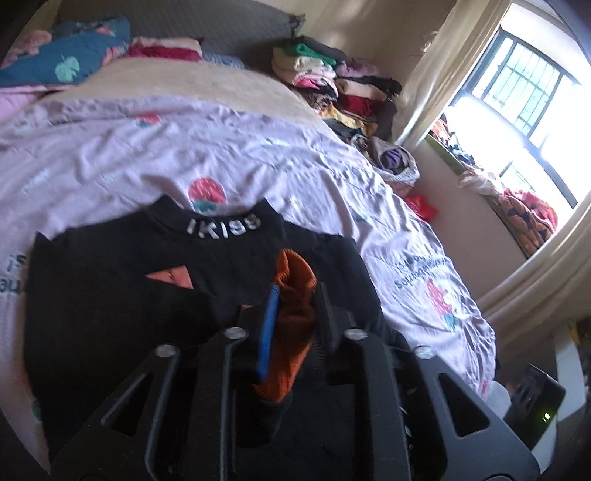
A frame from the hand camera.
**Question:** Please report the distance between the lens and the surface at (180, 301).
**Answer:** approximately 172 mm

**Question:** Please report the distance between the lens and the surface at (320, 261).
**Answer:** approximately 288 mm

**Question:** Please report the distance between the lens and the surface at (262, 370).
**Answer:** approximately 65 mm

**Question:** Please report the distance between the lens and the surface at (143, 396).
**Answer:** approximately 46 mm

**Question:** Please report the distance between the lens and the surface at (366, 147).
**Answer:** approximately 1461 mm

